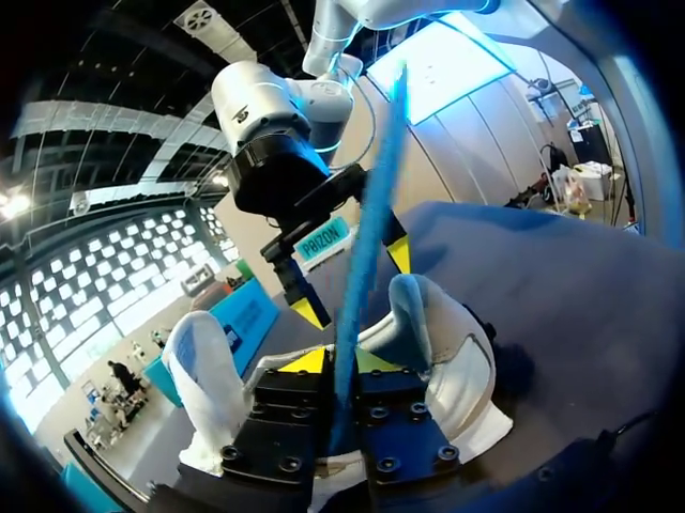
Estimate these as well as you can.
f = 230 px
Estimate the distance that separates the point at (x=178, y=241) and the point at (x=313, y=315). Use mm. About 8268 mm apart.
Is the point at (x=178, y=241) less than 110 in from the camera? No.
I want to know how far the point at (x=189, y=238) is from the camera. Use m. I'd estimate 6.621 m.
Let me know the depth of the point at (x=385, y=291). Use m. 0.390 m or so.
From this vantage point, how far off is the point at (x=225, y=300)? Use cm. I'd say 50.4 cm.
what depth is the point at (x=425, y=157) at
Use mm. It's roughly 1771 mm from the lens.
